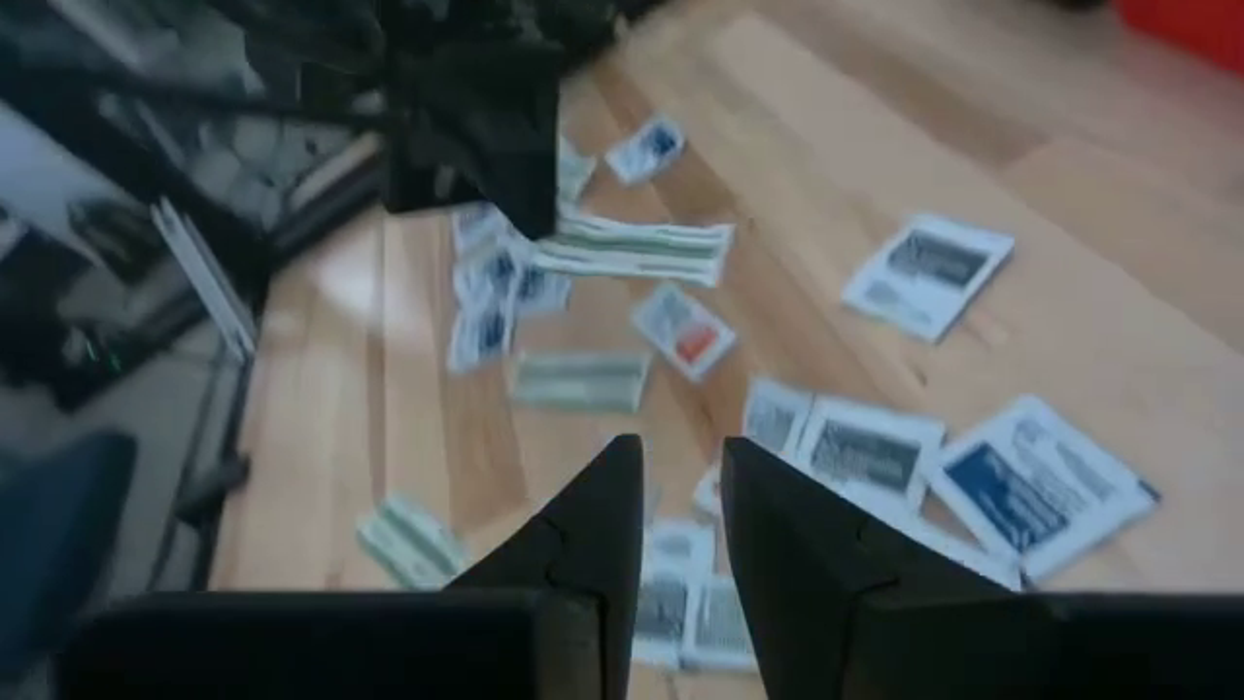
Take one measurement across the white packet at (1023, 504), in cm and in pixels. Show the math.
True size ≈ 5.1 cm
Edge pixels: (984, 544), (1089, 439)
Size in the image = √((1089 - 984)² + (544 - 439)²) = 148 px
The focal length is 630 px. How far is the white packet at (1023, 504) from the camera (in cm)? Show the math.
Depth = focal length · true size / size in the image = 630 · 5.1 / 148 = 21.7 cm
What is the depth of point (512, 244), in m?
0.45
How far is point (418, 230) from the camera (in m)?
0.53
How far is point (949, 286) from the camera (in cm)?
26.4
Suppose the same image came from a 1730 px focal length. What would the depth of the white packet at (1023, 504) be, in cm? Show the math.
Depth = focal length · true size / size in the image = 1730 · 5.1 / 148 = 59.6 cm
